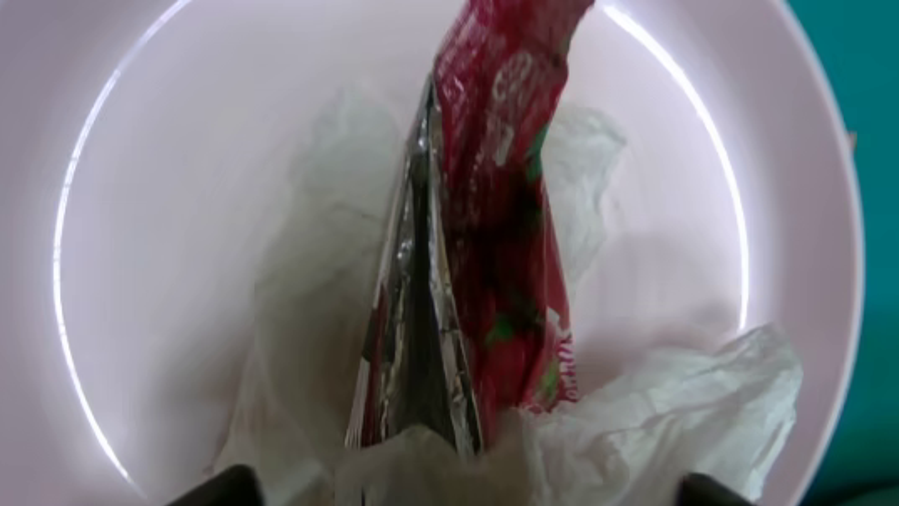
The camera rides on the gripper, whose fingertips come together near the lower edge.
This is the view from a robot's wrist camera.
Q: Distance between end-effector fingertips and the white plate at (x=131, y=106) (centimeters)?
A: 10.2 centimeters
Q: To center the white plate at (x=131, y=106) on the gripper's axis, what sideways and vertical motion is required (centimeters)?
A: 6.9 centimeters to the left and 6.0 centimeters up
